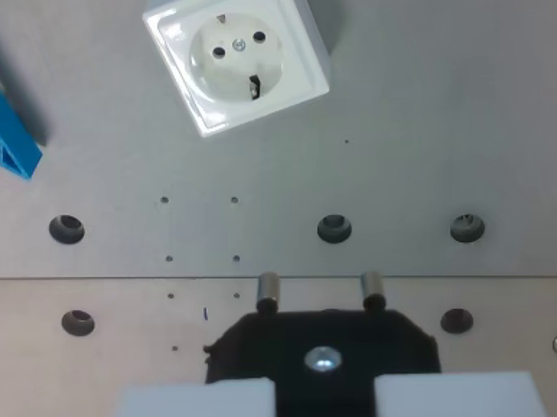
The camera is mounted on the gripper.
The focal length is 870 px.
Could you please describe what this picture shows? A white power socket and part of a blue object rest on a grey metal surface with holes in it, with a black and white gripper at the bottom edge.
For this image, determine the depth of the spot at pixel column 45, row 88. 41.8 centimetres
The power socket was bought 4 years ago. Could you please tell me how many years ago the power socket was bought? It was bought 4 years ago.
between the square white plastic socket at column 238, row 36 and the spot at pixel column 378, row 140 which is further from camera the spot at pixel column 378, row 140
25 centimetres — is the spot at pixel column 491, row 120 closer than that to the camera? no
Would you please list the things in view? White socket, blue object, metal surface with holes, gripper
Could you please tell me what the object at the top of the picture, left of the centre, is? It is a white power socket.
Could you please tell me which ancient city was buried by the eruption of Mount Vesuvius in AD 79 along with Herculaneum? Pompeii
